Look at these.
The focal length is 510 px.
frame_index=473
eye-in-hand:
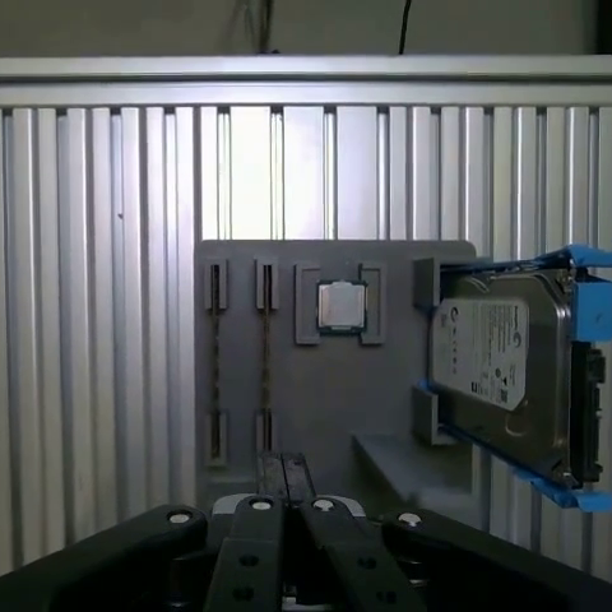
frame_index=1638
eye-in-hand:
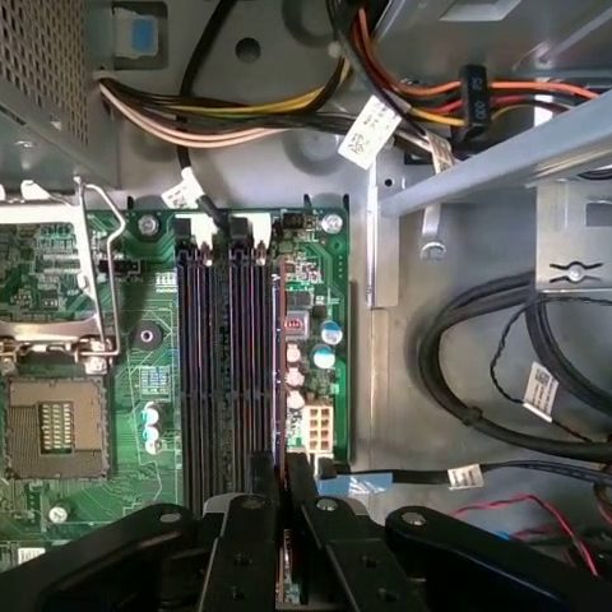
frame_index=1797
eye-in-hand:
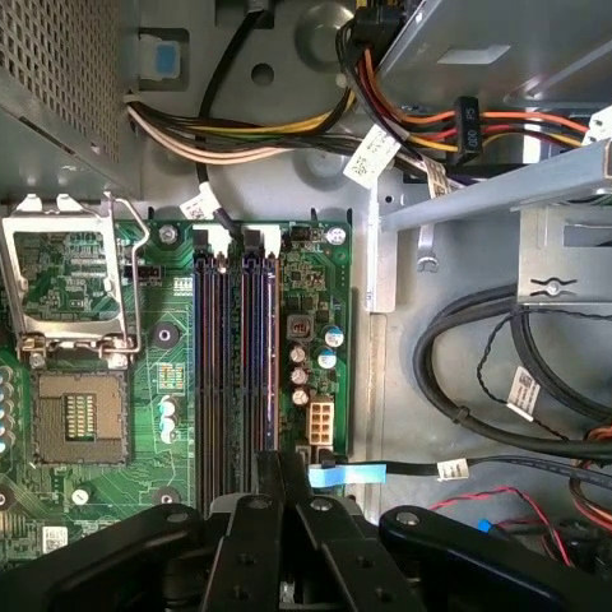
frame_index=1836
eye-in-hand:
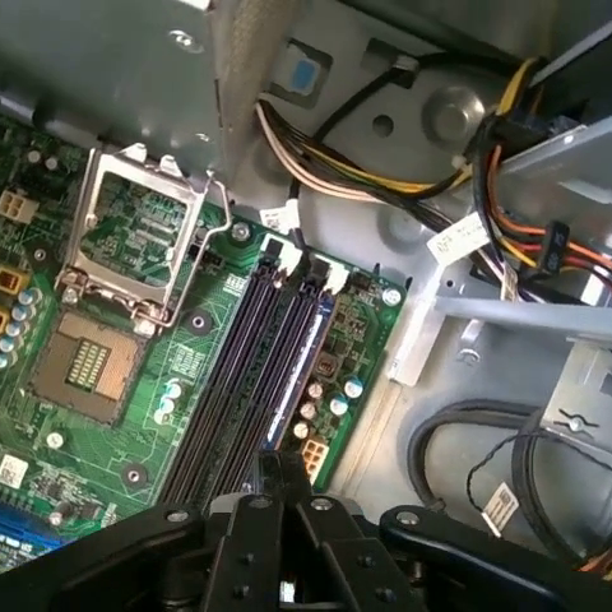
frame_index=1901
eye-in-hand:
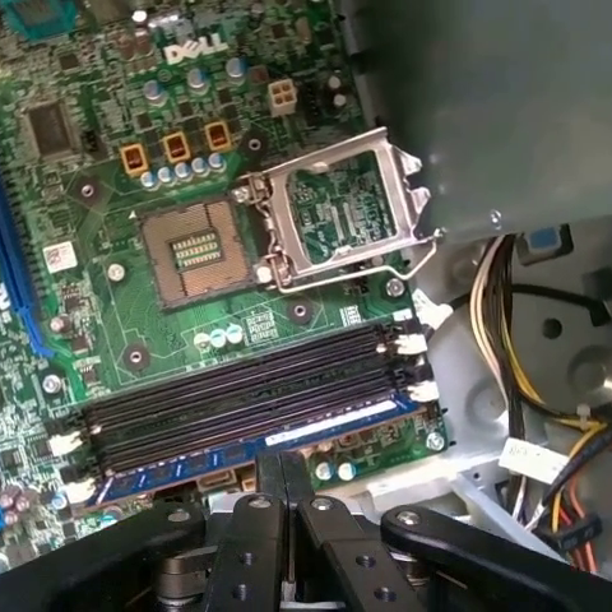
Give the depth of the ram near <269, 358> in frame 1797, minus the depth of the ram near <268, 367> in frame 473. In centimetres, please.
-15.7 cm
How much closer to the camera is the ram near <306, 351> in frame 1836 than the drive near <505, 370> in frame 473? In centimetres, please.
6.3 cm
